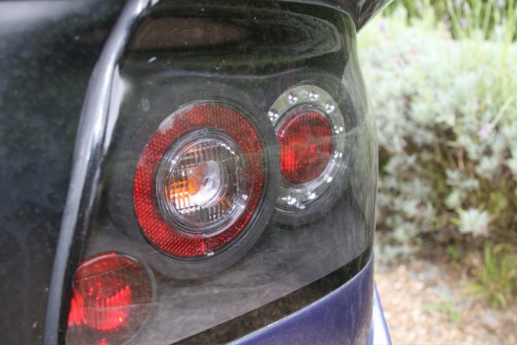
From the image, the width of the red reflector ring @ (x=167, y=143) is estimated at 0.118 metres.
In reality, the tail light housing @ (x=200, y=181) is 0.120 metres wide.
The breadth of the clear plastic lens @ (x=202, y=183) is about 0.079 metres.
